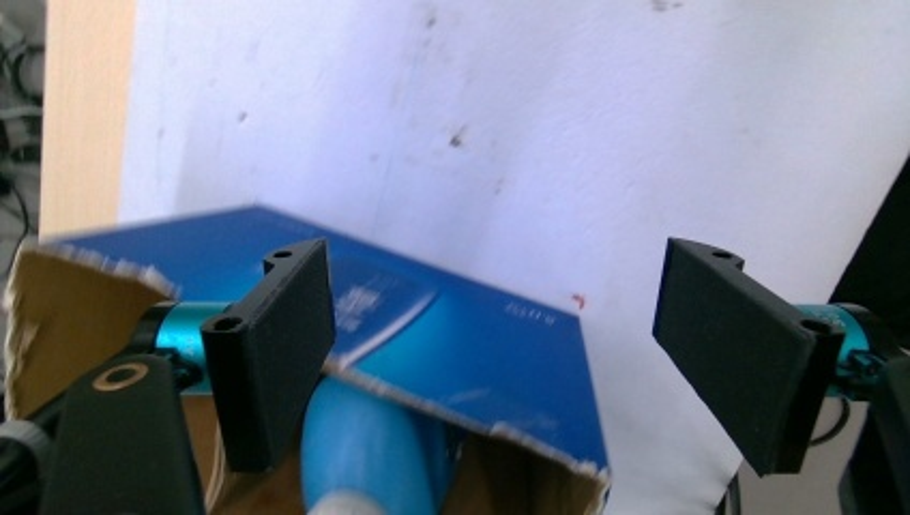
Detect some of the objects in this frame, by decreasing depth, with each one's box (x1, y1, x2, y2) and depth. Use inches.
1. blue cardboard box: [67, 206, 610, 513]; 8.6 in
2. blue plastic bottle: [300, 378, 455, 515]; 6.8 in

